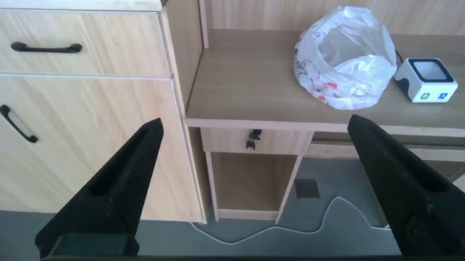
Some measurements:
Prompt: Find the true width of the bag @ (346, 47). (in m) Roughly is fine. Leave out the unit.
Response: 0.23

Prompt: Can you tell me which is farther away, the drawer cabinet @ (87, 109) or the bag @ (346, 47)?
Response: bag

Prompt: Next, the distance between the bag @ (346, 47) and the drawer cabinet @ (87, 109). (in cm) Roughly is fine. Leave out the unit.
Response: 67

